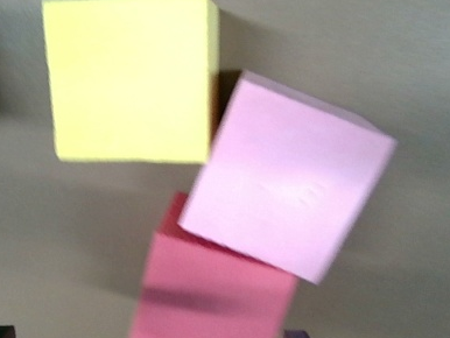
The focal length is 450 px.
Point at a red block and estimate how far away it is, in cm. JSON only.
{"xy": [210, 307], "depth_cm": 19.0}
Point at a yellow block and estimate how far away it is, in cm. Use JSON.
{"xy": [133, 78], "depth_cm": 16.5}
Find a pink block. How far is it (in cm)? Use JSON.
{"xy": [288, 177], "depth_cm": 16.9}
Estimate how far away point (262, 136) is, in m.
0.17
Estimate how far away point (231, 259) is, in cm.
18.2
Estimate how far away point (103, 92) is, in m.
0.17
